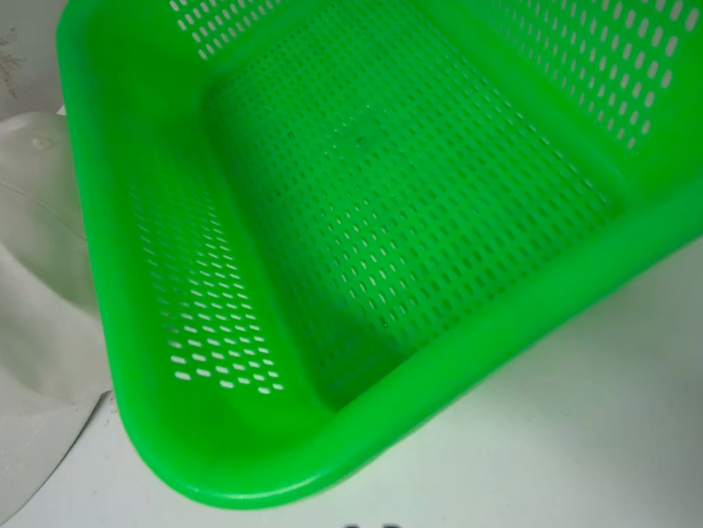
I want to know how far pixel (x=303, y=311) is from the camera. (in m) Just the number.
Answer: 0.275
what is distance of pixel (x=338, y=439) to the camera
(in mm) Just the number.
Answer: 141
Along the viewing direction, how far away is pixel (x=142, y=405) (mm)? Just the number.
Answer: 167
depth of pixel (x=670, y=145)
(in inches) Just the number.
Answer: 7.9
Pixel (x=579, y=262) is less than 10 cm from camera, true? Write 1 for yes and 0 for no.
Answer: 0
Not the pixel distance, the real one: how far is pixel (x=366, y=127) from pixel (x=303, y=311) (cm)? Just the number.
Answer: 12.3
